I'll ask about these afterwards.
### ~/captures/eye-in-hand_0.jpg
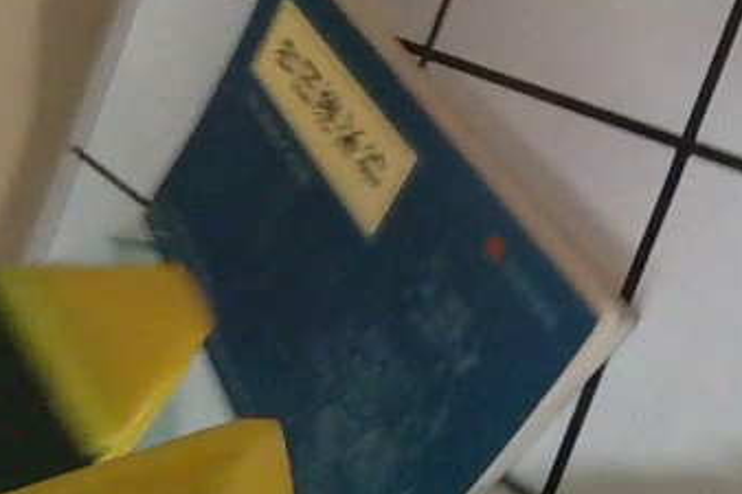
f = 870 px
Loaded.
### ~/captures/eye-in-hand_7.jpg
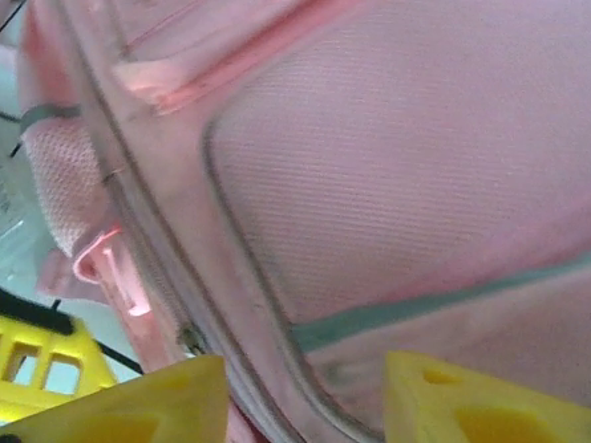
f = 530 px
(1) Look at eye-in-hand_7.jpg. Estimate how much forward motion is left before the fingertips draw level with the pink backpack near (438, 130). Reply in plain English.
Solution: Looking down the gripper's axis, the fingertips are behind the pink backpack near (438, 130) by 8.9 cm.
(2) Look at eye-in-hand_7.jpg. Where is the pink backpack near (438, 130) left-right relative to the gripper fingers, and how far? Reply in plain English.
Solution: The left/right displacement of the pink backpack near (438, 130) relative to the tool tip is 4.4 cm to the right.
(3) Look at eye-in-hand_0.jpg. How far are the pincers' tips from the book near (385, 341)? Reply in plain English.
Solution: Straight-line range from the fingertips to the book near (385, 341): 16.4 cm.
